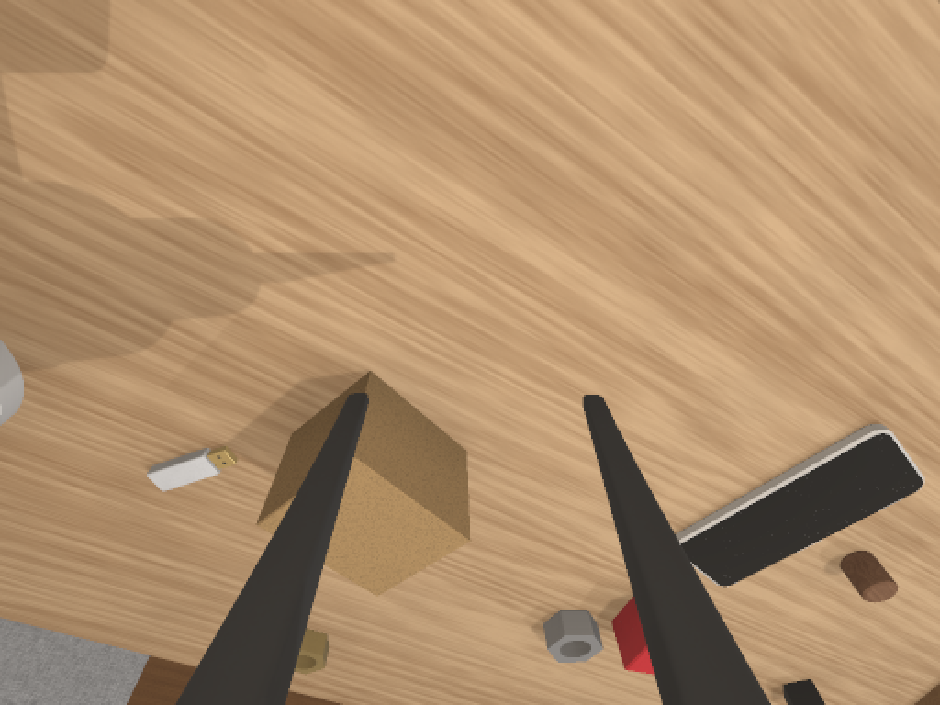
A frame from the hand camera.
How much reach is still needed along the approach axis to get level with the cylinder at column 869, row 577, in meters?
0.113 meters.

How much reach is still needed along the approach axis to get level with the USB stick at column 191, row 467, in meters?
0.105 meters.

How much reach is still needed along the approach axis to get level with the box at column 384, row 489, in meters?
0.052 meters.

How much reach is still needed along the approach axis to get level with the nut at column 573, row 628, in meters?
0.109 meters.

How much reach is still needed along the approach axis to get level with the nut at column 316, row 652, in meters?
0.100 meters.

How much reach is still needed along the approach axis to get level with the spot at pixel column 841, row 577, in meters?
0.134 meters.

